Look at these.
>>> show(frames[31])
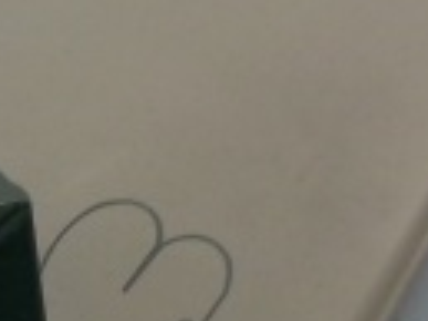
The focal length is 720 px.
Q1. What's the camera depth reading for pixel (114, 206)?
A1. 21.2 cm.

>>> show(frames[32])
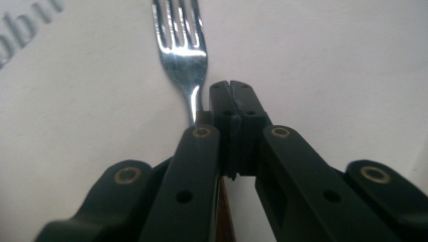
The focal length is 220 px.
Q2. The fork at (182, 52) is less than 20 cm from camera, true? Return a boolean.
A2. True

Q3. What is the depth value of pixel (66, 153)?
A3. 10.0 cm.

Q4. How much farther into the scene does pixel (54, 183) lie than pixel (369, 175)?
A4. 3.6 cm.

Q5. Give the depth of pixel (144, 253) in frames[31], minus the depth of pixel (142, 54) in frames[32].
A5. 9.2 cm.

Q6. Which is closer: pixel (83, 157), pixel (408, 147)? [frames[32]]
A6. Pixel (83, 157).

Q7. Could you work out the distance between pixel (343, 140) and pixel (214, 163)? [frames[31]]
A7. 3.9 cm.

